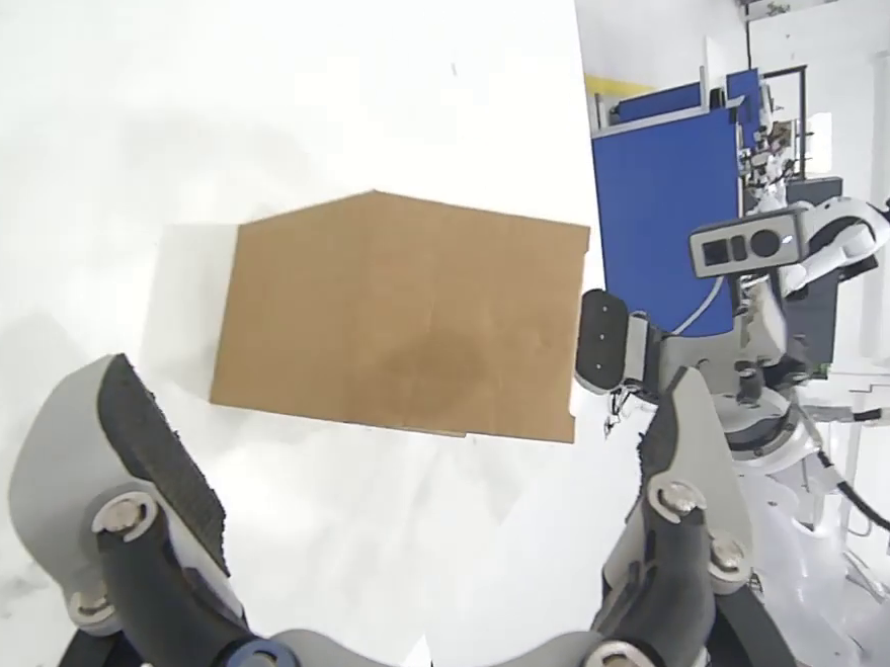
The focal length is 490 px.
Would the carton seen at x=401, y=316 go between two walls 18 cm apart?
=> yes
